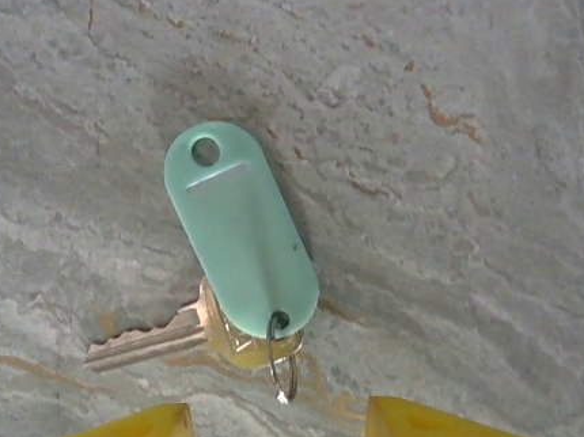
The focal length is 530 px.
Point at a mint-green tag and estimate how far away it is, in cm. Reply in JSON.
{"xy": [226, 197], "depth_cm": 11.4}
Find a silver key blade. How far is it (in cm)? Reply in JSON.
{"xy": [135, 346], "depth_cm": 12.6}
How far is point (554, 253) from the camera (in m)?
0.11
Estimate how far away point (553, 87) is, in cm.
10.3
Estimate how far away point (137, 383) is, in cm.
12.8
